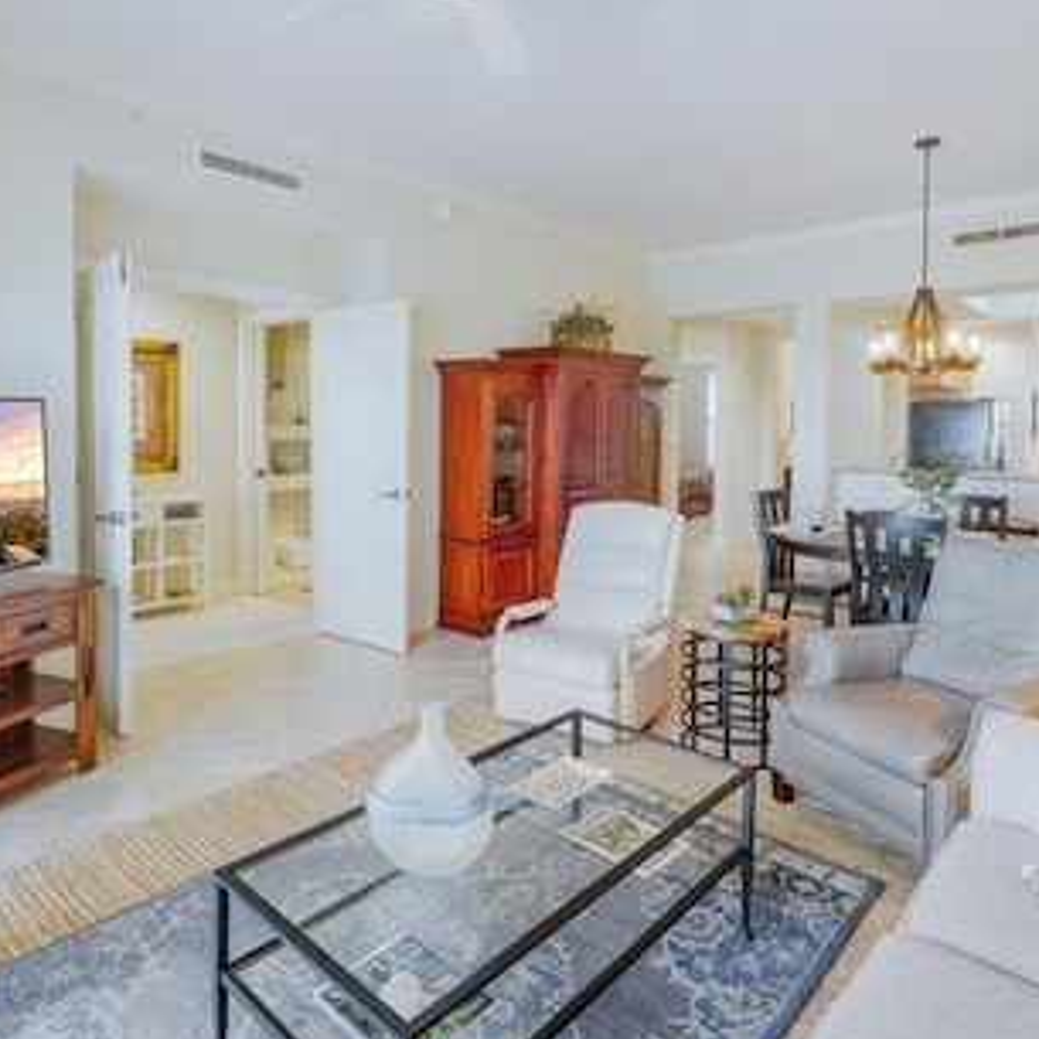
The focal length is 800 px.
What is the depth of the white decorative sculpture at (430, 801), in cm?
165.6
